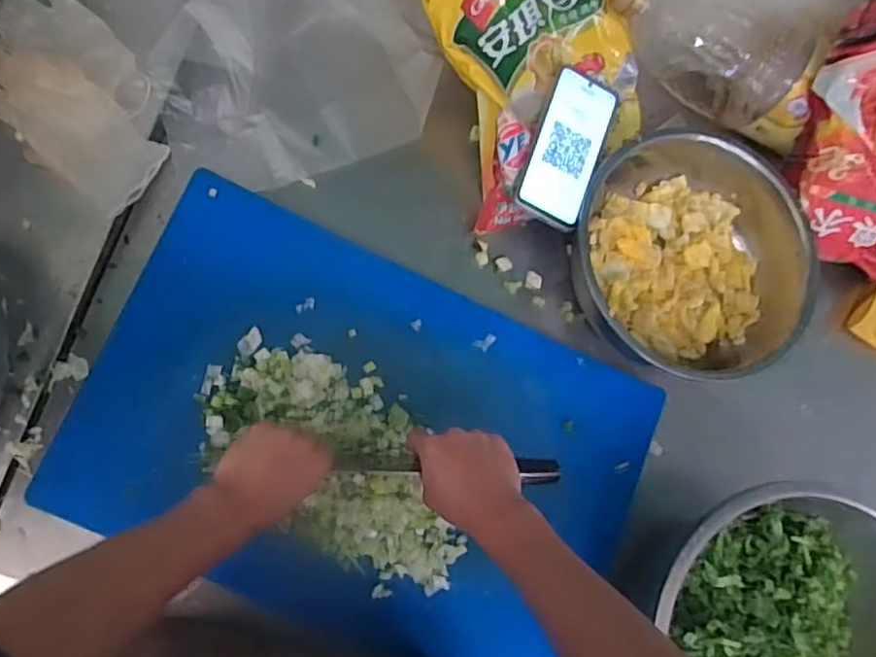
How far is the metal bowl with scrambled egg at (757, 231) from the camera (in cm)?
64.6
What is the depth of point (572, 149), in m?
0.64
